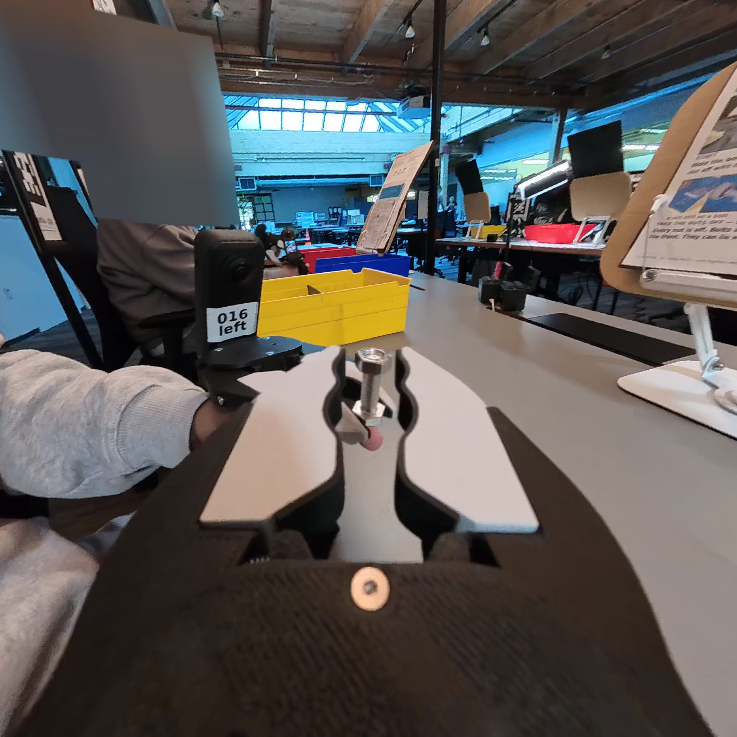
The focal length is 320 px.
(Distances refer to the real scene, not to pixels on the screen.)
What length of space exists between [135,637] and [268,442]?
0.136ft

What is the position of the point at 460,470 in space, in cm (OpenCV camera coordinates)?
(2.2, 2.4, 7.5)

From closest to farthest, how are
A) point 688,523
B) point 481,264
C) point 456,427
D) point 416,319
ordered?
point 456,427, point 688,523, point 416,319, point 481,264

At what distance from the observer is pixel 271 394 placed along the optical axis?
100mm

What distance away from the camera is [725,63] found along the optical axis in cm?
472.5

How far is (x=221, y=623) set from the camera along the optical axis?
4.7 centimetres

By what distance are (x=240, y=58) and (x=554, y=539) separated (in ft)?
20.60

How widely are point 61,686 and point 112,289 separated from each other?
115.8 centimetres

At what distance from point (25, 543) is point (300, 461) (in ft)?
1.06

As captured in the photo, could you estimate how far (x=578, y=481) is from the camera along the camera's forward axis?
267 millimetres

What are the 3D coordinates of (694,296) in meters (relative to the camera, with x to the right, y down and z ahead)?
(0.313, -0.069, 0.301)

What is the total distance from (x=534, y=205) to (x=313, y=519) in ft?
10.91

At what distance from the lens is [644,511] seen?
0.776 ft

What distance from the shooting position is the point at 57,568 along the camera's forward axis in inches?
9.30

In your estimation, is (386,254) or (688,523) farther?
(386,254)

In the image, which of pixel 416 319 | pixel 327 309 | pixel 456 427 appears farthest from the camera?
pixel 416 319

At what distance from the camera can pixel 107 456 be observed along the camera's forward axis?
0.28 metres

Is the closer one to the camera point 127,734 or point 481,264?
point 127,734

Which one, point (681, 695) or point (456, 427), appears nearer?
point (681, 695)

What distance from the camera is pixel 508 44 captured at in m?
4.79

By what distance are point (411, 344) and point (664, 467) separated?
375mm

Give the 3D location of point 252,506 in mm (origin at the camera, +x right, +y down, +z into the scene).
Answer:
(-24, 29, 67)

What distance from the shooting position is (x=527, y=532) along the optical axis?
0.06 m
